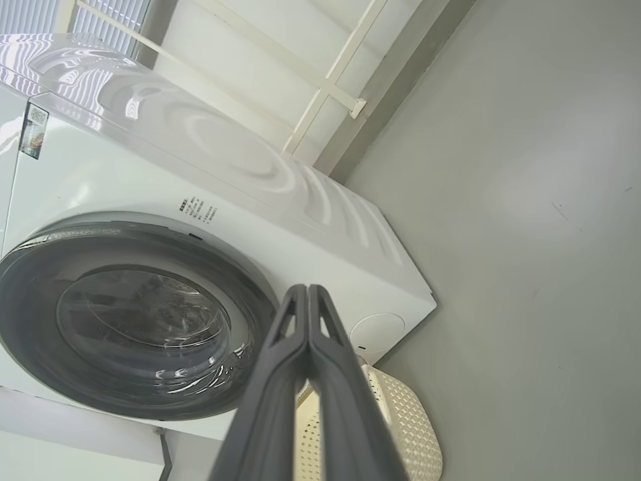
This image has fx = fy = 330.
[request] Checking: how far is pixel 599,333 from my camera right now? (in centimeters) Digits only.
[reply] 40.0
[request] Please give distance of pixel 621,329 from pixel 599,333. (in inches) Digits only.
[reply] 0.9
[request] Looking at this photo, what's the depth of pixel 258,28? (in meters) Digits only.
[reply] 1.024
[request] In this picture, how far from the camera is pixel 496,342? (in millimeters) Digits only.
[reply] 507
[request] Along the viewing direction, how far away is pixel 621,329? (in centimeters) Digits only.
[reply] 38.2
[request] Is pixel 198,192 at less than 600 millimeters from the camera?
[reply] Yep
